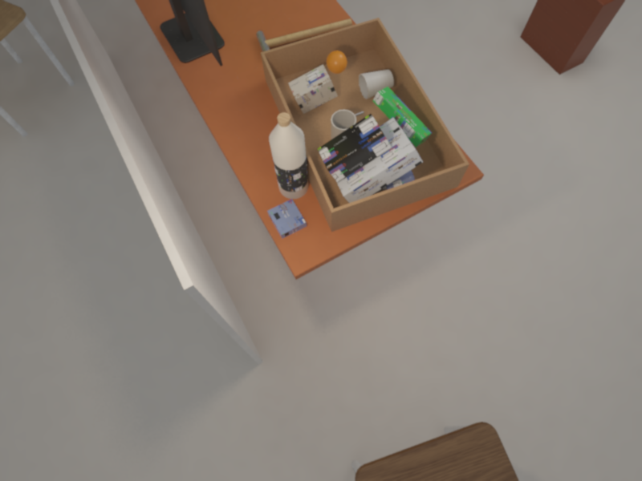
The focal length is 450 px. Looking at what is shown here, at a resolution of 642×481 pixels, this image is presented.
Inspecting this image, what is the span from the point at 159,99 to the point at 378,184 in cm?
170.1

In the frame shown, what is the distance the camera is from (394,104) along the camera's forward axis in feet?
4.149

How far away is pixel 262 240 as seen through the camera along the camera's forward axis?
2.067m

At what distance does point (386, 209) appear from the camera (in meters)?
1.267

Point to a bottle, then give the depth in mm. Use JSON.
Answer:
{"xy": [289, 157], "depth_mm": 1116}

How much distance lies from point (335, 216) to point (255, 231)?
0.969 meters

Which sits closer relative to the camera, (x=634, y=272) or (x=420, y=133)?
(x=420, y=133)

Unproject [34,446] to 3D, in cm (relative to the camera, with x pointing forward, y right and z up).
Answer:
(173.3, -111.4, -79.9)

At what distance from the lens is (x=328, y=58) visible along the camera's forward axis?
1.346 meters

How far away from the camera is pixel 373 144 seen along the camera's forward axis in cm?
116.4

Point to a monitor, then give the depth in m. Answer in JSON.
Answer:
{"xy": [188, 36], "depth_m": 1.542}

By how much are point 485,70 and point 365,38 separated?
1261 mm

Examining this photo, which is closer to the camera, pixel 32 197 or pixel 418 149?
pixel 418 149

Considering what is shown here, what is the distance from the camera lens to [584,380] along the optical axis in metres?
1.791

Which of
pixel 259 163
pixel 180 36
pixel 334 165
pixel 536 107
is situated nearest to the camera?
pixel 334 165

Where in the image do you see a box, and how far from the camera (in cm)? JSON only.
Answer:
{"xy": [401, 116], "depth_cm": 125.3}

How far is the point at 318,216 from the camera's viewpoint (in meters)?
1.285

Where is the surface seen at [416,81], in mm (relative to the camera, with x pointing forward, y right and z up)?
(1325, 282, 473)

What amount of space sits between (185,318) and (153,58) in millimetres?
1543

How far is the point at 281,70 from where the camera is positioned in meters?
1.468
